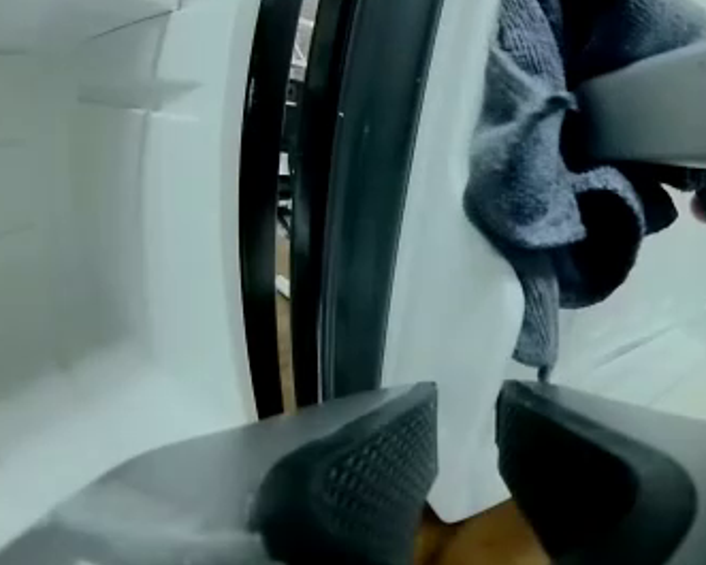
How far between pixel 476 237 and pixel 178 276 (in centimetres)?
13.2

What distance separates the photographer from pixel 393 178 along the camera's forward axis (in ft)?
0.312

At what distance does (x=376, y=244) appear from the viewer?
4.18 inches

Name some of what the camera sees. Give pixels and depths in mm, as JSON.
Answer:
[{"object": "door gasket", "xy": [374, 92], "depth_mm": 82}]

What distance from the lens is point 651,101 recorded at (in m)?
0.056

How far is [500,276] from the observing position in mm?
76

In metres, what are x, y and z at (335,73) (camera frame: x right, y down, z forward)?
(-0.008, -0.059, 0.083)

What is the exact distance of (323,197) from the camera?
102mm

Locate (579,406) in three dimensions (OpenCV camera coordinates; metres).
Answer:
(0.048, 0.031, 0.061)

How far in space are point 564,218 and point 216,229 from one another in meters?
0.122

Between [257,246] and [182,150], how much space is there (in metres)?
0.047

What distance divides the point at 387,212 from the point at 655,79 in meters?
0.094

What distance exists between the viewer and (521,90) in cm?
7.3

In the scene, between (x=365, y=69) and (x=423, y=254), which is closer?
(x=365, y=69)

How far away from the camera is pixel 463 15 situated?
0.228ft

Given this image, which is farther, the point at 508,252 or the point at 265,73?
the point at 265,73

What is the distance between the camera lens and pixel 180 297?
0.513ft
